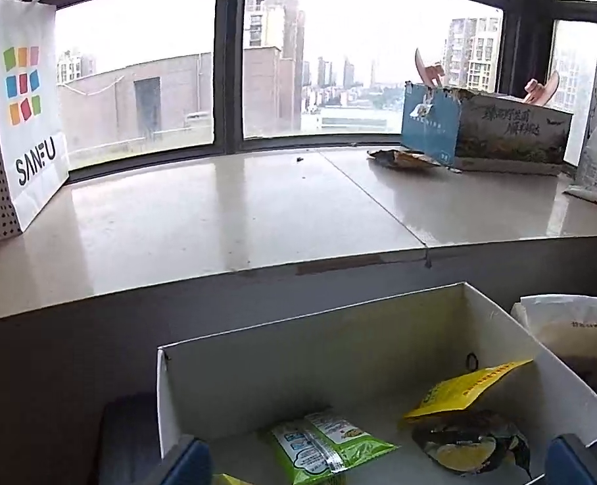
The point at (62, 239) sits 50.1cm from the camera.
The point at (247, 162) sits 78.4cm from the camera.
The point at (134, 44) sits 77.0cm from the camera.
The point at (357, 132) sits 96.4cm from the camera.
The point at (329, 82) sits 90.1cm from the camera.
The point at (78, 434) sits 40.5cm from the camera.
